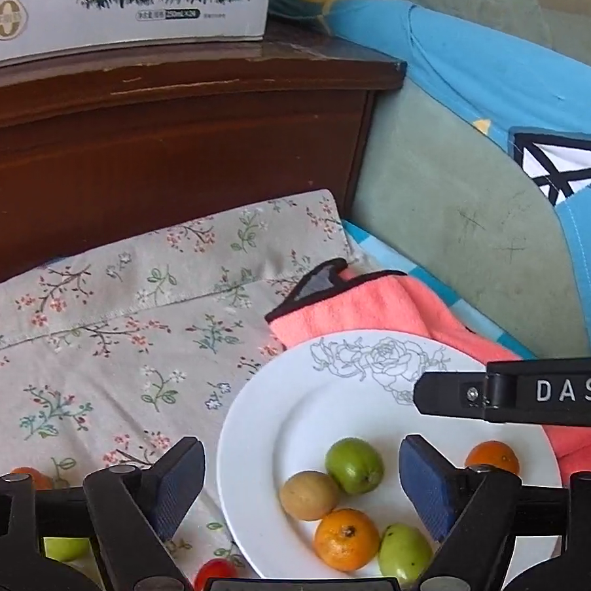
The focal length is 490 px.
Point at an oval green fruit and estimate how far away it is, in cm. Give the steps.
Position in the image: (352, 463)
Opposite edges: (335, 443), (375, 488)
Size in pixels = √((375 − 335)² + (488 − 443)²) = 60 px
Actual size ≈ 3.2 cm
Depth = focal length × actual size ÷ size in pixels = 490 × 3.2 ÷ 60 = 26.1 cm
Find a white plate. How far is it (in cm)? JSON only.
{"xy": [330, 389], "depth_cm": 31.0}
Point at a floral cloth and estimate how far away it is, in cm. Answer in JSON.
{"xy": [72, 368], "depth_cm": 30.7}
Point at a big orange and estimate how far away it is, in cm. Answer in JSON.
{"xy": [344, 539], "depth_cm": 21.7}
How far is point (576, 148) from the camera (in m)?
0.32
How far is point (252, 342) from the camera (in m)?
0.36
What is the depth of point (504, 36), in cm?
34.9
